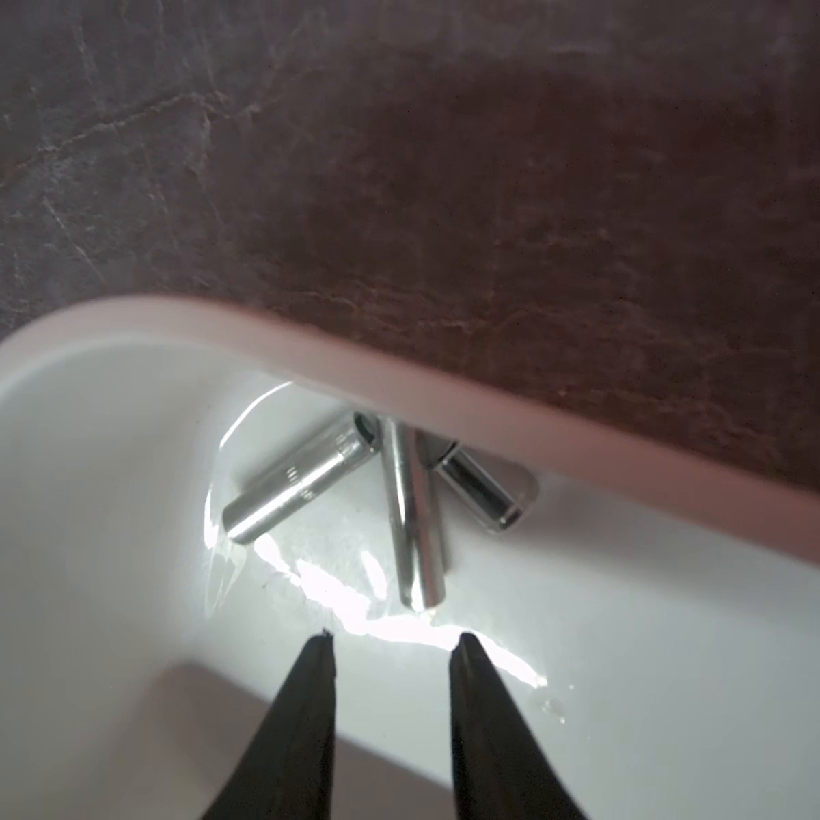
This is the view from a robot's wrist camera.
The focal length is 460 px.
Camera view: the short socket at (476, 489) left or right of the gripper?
right

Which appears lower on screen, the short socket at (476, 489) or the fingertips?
The fingertips

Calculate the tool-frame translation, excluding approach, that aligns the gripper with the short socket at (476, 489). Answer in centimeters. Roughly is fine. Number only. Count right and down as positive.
(2, -2)

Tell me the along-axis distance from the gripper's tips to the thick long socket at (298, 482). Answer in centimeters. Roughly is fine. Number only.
4

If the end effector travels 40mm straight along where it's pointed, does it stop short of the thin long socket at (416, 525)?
No

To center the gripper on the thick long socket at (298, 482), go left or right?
left

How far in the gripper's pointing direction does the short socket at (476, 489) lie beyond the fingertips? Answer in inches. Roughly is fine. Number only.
1

